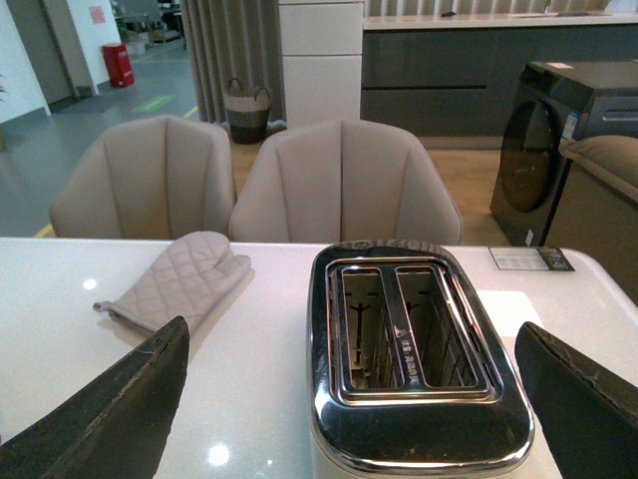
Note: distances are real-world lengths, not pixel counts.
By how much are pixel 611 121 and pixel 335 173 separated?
1295 mm

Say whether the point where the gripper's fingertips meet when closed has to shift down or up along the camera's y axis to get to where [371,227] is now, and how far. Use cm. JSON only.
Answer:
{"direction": "up", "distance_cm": 6.2}

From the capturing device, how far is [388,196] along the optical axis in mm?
902

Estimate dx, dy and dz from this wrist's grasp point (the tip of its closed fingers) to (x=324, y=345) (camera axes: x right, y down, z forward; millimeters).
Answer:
(-3, 58, 214)

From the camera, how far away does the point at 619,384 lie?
0.075m

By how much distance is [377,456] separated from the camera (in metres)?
0.241

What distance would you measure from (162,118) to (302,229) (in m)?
0.449

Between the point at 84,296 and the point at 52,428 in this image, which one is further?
the point at 84,296

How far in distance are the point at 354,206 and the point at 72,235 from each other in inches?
26.93

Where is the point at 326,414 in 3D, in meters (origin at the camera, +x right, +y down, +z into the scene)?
(0.005, 0.114, 0.265)

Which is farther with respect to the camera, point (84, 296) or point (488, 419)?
point (84, 296)

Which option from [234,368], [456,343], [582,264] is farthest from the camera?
[582,264]

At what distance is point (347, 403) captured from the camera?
0.888ft

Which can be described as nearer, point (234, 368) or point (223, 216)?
point (234, 368)

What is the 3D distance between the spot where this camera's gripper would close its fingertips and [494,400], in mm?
219

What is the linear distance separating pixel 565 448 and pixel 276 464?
15.89 inches

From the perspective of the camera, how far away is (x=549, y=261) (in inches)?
28.64

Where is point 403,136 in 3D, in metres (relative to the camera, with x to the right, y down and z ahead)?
(0.192, -0.245, 0.903)

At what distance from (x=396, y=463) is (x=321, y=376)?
3.06 inches

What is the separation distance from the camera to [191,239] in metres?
0.751

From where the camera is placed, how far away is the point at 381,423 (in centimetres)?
25.8

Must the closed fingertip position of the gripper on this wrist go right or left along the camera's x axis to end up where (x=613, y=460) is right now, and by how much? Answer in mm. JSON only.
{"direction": "right", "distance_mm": 46}

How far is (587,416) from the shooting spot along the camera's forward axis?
0.251 feet

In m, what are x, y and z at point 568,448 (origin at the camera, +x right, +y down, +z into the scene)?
(0.052, 0.043, 0.082)

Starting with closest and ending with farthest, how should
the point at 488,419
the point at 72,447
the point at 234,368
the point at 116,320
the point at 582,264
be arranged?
the point at 72,447, the point at 488,419, the point at 234,368, the point at 116,320, the point at 582,264

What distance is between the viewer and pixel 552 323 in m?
0.599
